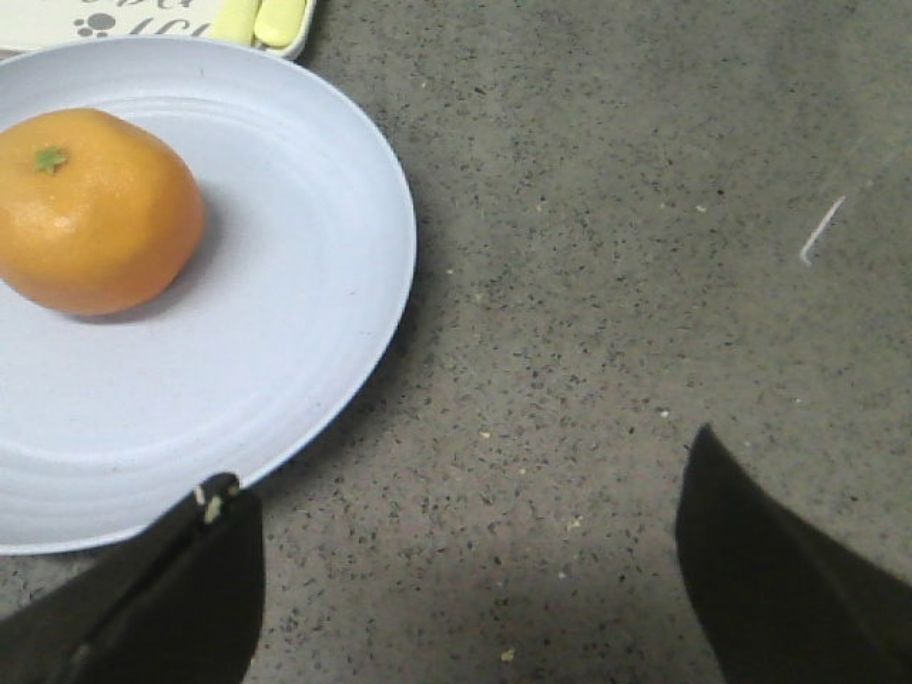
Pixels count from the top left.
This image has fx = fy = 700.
To get the plate seen at [175, 391] more centred, should the arm rotate the camera a bit left?
[a] yes
[b] no
Answer: a
Would a small rightward step of the gripper, as seen by the wrist camera, shrink its side-to-side gap to the orange seen at [103, 214]?
[a] no
[b] yes
Answer: a
